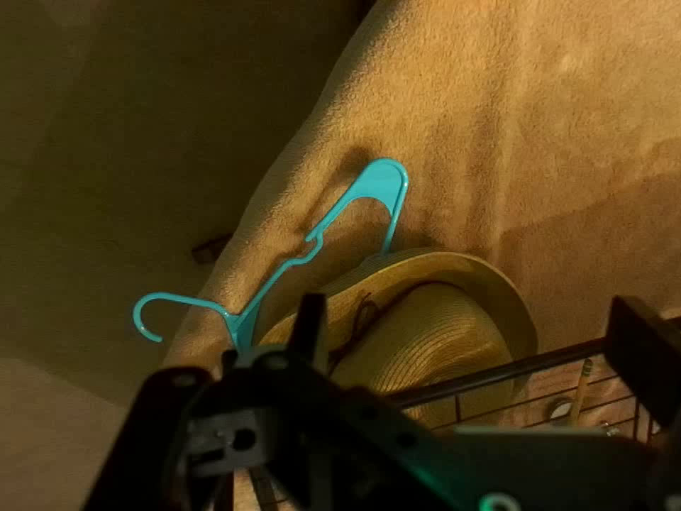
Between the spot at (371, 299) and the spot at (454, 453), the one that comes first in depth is the spot at (454, 453).
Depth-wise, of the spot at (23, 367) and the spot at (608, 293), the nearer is the spot at (608, 293).
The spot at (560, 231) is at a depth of 57cm.
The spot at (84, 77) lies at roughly 106cm from the camera.
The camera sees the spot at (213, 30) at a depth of 106cm.
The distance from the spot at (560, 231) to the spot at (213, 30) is 82cm.
